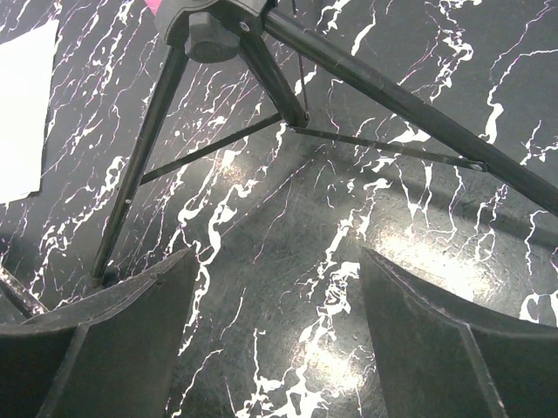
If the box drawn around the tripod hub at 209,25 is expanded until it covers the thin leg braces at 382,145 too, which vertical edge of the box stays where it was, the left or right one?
Left
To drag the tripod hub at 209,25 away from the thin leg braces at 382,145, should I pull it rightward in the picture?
No
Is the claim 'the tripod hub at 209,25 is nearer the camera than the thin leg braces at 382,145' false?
No
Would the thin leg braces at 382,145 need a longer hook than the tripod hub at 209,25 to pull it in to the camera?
Yes
